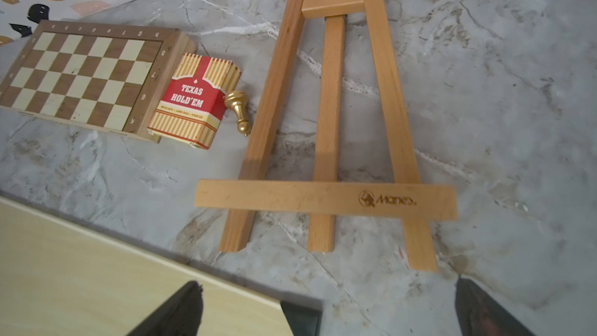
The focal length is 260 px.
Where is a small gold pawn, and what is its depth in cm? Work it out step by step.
Position in the image: (237, 110)
Opposite edges: (235, 91), (239, 131)
Size in the image = √((239 - 235)² + (131 - 91)²) = 40 px
Physical size ≈ 3.8 cm
Distance = focal length · physical size / size in the image = 260 · 3.8 / 40 = 24.7 cm
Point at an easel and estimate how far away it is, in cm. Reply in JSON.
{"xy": [327, 141], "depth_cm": 22.9}
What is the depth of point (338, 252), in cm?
21.2
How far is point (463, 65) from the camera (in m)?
0.239
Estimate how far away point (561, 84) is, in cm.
21.6
